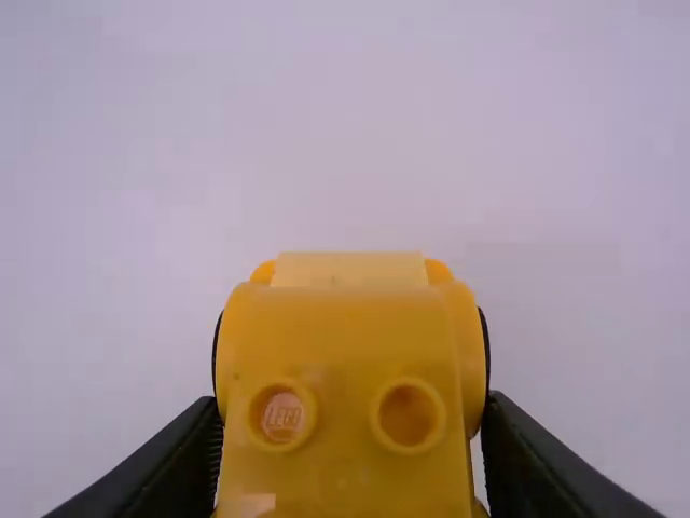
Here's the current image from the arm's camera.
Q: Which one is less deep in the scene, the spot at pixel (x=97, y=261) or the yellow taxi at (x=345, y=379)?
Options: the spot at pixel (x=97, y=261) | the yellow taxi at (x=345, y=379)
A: the yellow taxi at (x=345, y=379)
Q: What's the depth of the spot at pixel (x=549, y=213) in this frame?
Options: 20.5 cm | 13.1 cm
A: 20.5 cm
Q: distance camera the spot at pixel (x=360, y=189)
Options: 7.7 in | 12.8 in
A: 7.7 in
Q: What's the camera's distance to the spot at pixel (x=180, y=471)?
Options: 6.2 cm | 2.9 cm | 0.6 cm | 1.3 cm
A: 6.2 cm
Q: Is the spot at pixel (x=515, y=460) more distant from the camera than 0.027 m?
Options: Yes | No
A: Yes
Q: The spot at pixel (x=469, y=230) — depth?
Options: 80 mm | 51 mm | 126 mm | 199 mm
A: 199 mm
